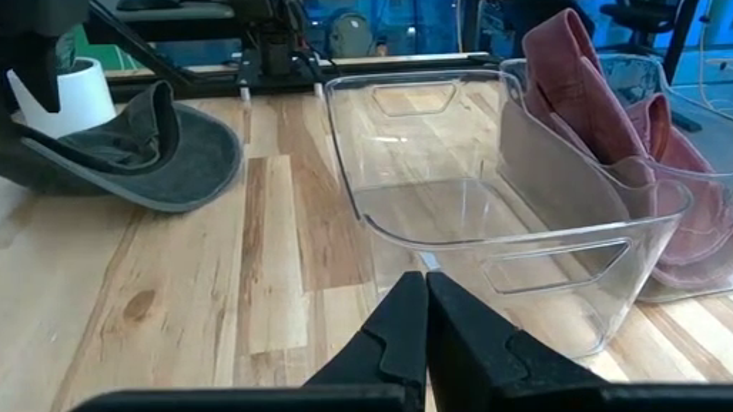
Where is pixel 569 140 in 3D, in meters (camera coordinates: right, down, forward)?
(0.152, -0.049, 0.339)

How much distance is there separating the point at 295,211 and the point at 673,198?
0.29 m

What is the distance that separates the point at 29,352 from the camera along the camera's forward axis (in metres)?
0.29

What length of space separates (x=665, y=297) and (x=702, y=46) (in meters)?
4.63

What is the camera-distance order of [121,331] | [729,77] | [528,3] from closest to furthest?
[121,331], [528,3], [729,77]

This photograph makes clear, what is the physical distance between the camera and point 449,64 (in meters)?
0.82

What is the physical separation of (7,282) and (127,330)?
0.387 feet

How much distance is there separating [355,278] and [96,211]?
0.842ft

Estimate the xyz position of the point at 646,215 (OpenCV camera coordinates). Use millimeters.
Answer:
(173, 6, 277)

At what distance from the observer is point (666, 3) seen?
3.06 metres

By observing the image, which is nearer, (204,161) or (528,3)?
(204,161)

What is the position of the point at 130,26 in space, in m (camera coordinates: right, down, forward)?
(-0.481, -0.367, 0.956)

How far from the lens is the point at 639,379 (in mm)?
256

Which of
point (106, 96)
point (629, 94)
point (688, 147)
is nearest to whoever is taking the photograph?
point (688, 147)

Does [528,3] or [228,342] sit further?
[528,3]

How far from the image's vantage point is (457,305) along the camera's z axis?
84 millimetres

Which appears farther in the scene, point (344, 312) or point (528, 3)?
point (528, 3)

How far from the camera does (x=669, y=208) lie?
27.1 cm

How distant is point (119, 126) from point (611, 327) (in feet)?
1.67

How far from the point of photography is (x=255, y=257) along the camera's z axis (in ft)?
1.19

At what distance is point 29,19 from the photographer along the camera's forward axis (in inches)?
12.80

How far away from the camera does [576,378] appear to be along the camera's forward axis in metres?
0.06

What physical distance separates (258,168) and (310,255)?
16.7cm
